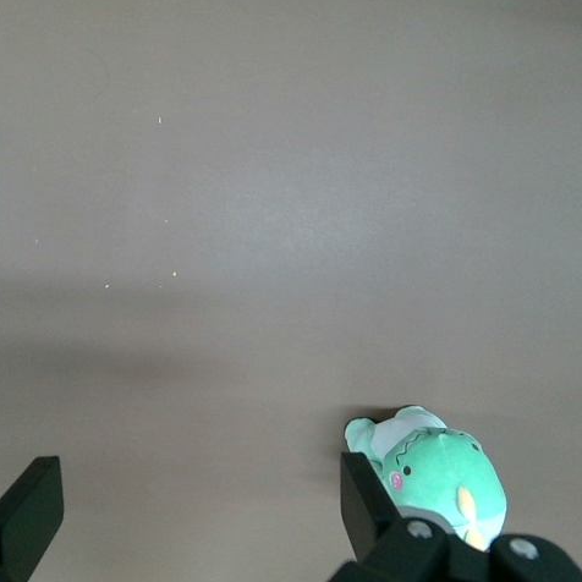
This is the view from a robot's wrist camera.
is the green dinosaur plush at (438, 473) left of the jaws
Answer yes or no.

No.

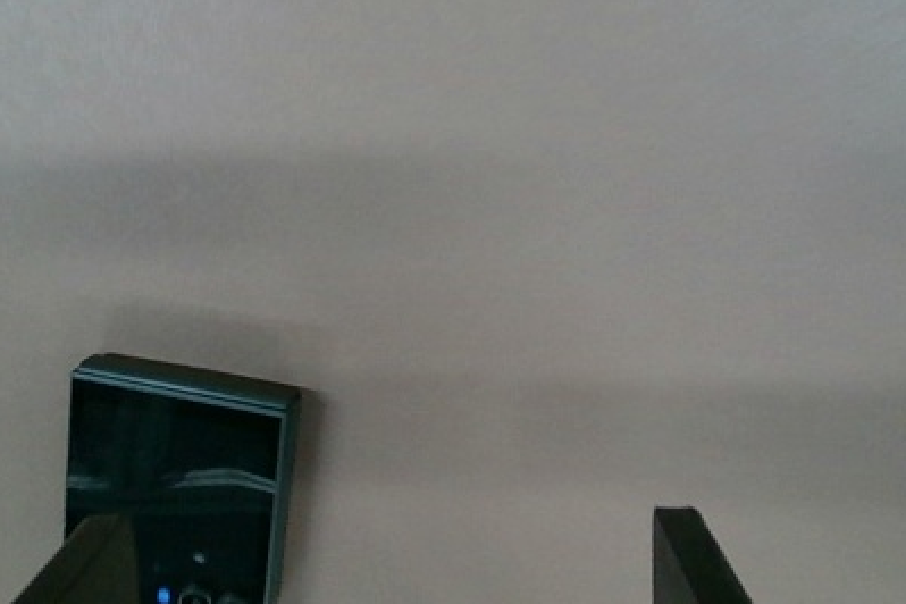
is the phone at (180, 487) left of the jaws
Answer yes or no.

Yes.

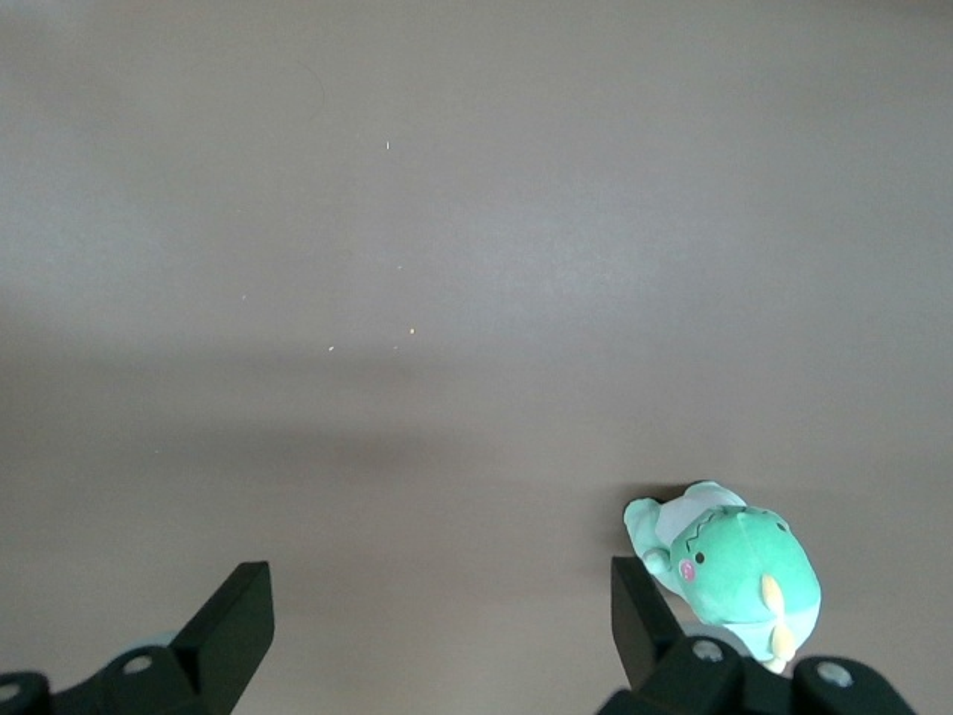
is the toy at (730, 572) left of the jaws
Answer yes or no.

No.

